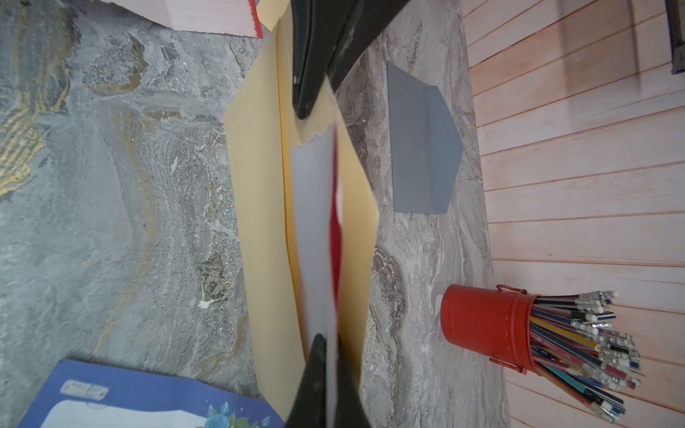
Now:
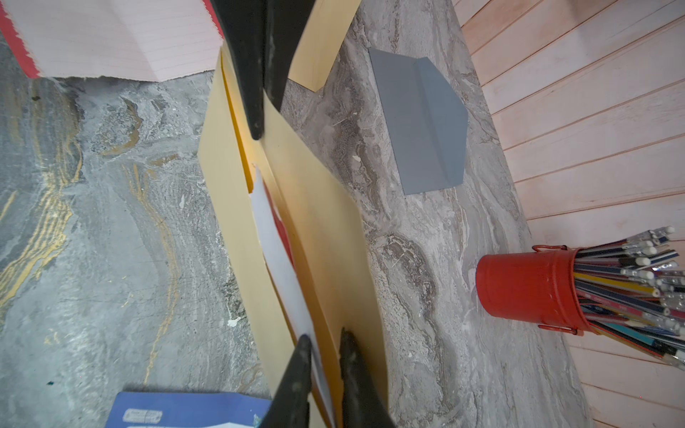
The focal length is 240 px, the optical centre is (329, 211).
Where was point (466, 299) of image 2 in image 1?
[429, 322]
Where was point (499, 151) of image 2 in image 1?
[480, 191]
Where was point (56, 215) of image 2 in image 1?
[23, 143]
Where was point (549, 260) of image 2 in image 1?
[511, 301]
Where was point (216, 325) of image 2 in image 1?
[185, 304]
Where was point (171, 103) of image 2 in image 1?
[182, 56]
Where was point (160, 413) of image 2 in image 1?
[105, 390]
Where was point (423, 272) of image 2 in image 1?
[397, 289]
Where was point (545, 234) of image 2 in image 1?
[504, 275]
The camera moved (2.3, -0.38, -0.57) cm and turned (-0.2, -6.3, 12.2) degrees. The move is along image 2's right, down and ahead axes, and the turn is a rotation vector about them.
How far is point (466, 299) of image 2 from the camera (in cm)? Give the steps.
Same point in image 1: (429, 322)
Lens distortion: small, but non-square pixels can throw off triangulation
Depth ≈ 36.5 cm
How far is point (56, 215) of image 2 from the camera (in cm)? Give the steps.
Same point in image 1: (23, 143)
Lens distortion: small
Corrected for the turn = (23, 143) rotated by (0.2, 6.3, -12.2) degrees = (78, 206)
Disparity in x = 78 - 56 = 22 px
Pixels from centre = 78 - 329 = -251 px
Depth = (focal length * move right - pixels from centre * move ahead) / disparity = (240 * 2.3 - (-251) * (-0.57)) / 22 = (552 - 143.07) / 22 = 408.93 / 22 = 18.6 cm
